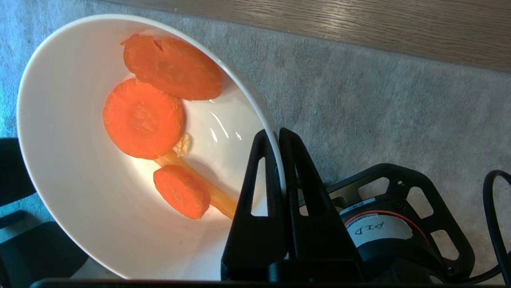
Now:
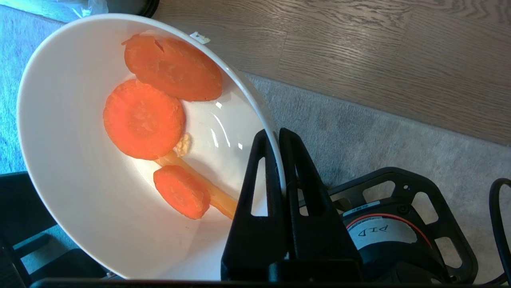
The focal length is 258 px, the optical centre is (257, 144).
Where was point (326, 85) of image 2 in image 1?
[281, 21]
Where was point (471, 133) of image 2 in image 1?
[425, 55]
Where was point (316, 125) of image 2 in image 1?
[275, 63]
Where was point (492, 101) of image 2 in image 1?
[443, 20]
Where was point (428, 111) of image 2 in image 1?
[382, 37]
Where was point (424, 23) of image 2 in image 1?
out of view
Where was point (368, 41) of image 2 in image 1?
out of view
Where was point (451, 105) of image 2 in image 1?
[404, 28]
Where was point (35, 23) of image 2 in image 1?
out of view
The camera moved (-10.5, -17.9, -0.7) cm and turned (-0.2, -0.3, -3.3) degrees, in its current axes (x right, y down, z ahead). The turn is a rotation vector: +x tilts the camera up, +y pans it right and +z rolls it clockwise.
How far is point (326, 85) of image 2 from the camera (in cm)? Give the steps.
Same point in image 1: (281, 21)
Lens distortion: small
With the camera's turn undone = (281, 21) rotated by (0.2, 0.3, 3.3) degrees = (289, 21)
Disparity in y = 21 − 85 = -64 px
Pixels from centre = 21 − 144 = -123 px
Depth = (focal length × move down − pixels from centre × move ahead) ÷ disparity = (258 × (-17.9) − (-123) × (-0.7)) ÷ (-64) = (-4618.2 − 86.1) ÷ (-64) = -4704.3 ÷ (-64) = 73.5 cm
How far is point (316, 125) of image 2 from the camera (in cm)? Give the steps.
Same point in image 1: (275, 63)
Lens distortion: small
With the camera's turn undone = (275, 63) rotated by (0.2, 0.3, 3.3) degrees = (281, 63)
Disparity in y = 63 − 125 = -62 px
Pixels from centre = 63 − 144 = -81 px
Depth = (focal length × move down − pixels from centre × move ahead) ÷ disparity = (258 × (-17.9) − (-81) × (-0.7)) ÷ (-62) = (-4618.2 − 56.7) ÷ (-62) = -4674.9 ÷ (-62) = 75.4 cm
